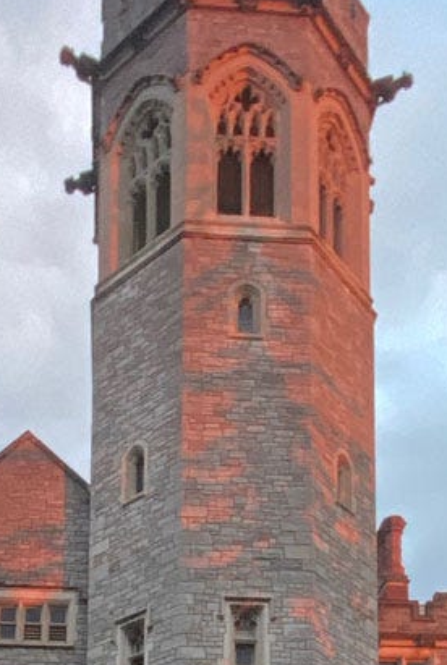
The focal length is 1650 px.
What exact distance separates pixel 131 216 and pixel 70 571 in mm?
7578

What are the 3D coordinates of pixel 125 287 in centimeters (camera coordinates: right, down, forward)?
(-200, -92, 3368)

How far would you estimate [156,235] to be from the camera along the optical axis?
111ft

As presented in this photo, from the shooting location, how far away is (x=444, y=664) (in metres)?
34.9

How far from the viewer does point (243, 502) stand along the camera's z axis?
2995 cm

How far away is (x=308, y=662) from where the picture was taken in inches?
1131

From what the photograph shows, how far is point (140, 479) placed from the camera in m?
31.5

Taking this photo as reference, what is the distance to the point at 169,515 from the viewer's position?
30.0 m

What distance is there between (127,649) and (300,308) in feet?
24.1

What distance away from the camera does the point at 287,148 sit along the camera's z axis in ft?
110

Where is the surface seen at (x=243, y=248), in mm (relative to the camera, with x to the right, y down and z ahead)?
(393, -1640, 32410)

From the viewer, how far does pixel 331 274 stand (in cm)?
3346

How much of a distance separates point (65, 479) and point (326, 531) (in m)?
6.41

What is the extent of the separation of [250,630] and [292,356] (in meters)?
5.47

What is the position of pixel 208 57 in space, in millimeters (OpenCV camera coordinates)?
(-317, -5559, 33798)

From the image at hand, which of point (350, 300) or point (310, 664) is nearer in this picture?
point (310, 664)

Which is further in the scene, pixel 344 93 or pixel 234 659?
pixel 344 93

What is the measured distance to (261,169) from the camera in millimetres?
33842

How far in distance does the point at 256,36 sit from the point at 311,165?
9.55ft

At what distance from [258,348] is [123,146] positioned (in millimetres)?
6405
